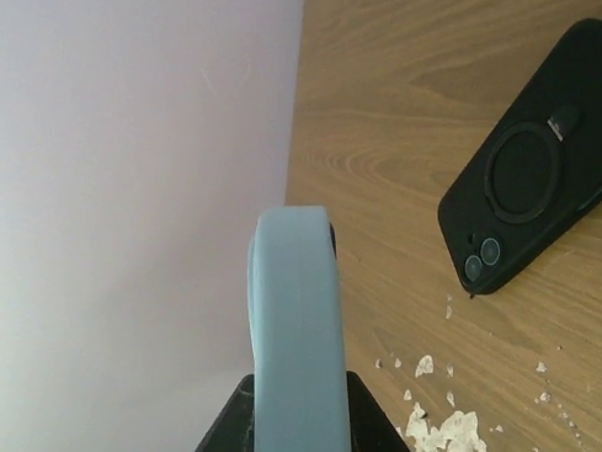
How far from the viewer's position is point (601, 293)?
22.3 centimetres

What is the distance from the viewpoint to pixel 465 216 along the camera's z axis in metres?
0.301

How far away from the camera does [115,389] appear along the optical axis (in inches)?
30.26

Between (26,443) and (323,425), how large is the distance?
0.869 metres

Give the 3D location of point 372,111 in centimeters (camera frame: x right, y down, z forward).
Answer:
(6.8, -11.0, 46.3)

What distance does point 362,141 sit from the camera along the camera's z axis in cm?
48.2

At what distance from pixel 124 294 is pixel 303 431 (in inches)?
29.19

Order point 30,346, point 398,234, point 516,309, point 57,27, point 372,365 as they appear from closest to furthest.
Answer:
1. point 516,309
2. point 398,234
3. point 372,365
4. point 57,27
5. point 30,346

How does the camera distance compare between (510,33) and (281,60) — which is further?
(281,60)

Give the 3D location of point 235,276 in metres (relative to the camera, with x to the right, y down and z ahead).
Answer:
(-0.107, 0.083, 0.791)

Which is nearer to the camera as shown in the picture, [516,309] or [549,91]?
[549,91]

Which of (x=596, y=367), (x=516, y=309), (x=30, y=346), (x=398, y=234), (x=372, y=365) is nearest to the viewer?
(x=596, y=367)

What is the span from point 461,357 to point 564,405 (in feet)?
0.271

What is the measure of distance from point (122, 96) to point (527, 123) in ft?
1.943

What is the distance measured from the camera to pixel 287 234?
0.074 m

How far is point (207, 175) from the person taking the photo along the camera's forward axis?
0.748 metres

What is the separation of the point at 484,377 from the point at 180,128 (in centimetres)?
57.2

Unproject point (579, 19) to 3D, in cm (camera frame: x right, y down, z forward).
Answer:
(14.0, -10.4, 24.3)

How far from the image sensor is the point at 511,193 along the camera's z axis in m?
0.266

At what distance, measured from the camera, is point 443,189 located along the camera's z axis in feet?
1.137

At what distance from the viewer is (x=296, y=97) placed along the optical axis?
2.311 ft

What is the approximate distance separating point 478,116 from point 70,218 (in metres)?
0.599

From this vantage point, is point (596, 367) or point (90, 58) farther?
point (90, 58)
